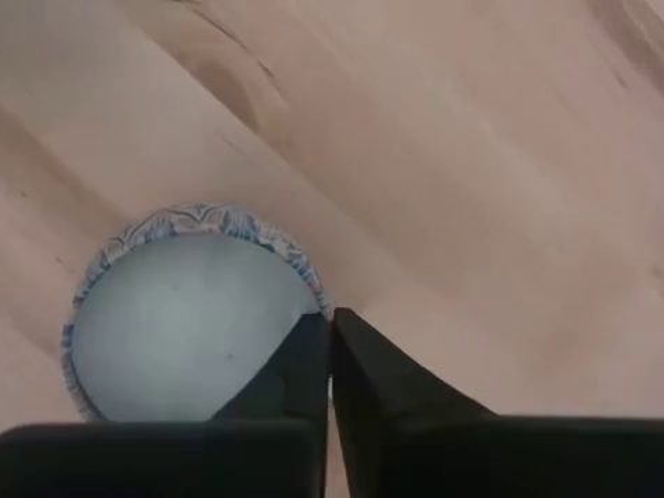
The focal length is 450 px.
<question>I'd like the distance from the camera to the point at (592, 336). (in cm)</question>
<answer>14.9 cm, roughly.</answer>
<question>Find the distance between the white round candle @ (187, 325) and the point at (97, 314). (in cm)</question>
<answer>Somewhere around 2.4 cm.</answer>
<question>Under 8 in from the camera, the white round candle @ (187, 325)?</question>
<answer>yes</answer>
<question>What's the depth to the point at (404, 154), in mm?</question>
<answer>The point at (404, 154) sits about 130 mm away.</answer>
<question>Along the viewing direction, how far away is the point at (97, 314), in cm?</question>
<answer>It's about 10.8 cm away.</answer>
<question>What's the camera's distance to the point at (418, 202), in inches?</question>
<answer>Roughly 5.3 in.</answer>
